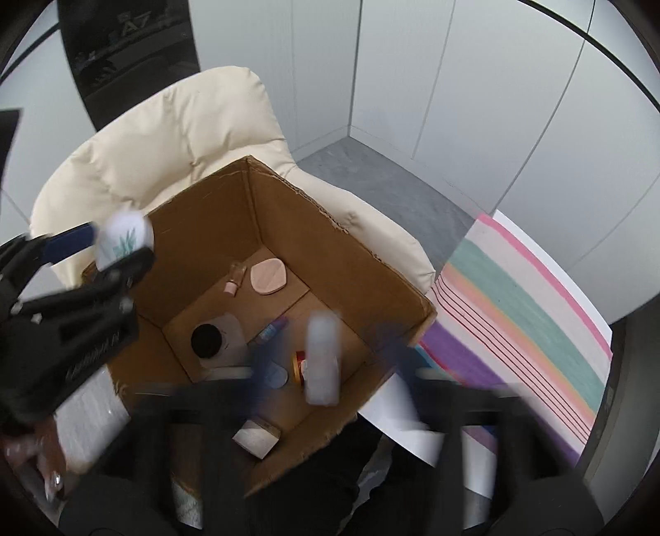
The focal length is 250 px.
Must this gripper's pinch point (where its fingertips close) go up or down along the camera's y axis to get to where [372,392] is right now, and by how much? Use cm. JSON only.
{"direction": "down", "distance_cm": 6.7}

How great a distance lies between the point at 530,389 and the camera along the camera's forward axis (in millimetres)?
315

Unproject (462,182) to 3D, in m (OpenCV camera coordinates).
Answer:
(0.606, -0.362, 1.023)

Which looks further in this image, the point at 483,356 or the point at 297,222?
the point at 483,356

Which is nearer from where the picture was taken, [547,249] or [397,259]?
[397,259]

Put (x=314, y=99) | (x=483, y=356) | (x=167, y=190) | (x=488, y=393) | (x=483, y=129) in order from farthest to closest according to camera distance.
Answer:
1. (x=314, y=99)
2. (x=483, y=129)
3. (x=167, y=190)
4. (x=483, y=356)
5. (x=488, y=393)

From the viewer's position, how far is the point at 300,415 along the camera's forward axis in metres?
0.338

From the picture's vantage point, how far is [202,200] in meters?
0.295

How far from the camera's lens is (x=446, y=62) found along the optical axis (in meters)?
0.685

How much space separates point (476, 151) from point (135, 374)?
47.66 inches

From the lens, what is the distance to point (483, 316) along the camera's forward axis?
38.8cm

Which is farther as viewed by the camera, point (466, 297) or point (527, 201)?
point (527, 201)

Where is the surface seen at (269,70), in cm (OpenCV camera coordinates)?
(-22.8, -71.1, 73.6)

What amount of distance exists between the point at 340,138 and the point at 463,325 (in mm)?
1281

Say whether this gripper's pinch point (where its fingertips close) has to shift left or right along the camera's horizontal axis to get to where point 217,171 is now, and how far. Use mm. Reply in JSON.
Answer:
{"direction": "left", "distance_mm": 145}

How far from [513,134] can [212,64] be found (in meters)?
1.087

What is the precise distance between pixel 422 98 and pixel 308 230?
3.212 feet

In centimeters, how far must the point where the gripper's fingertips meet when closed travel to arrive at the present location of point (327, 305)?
30.3

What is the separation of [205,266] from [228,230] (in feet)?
0.240

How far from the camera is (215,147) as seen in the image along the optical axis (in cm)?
39.5

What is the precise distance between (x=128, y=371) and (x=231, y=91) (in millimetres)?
448

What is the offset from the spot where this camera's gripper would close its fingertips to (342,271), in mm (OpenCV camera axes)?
(12, -23, 182)

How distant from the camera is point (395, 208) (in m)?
1.103

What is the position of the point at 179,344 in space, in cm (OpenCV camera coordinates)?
(-26.5, 14.5, 37.1)

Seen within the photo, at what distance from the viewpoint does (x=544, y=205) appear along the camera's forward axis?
745 millimetres

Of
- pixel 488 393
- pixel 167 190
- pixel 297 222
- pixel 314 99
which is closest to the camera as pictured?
pixel 488 393

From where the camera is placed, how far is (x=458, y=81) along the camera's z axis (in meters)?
0.709
